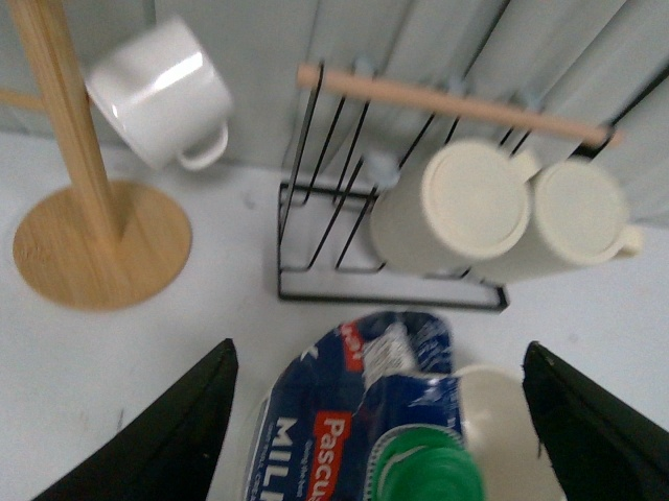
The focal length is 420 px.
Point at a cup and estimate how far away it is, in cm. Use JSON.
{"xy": [161, 93], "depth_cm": 23.7}
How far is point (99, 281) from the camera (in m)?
0.312
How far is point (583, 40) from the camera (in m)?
0.292
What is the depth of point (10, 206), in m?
0.342
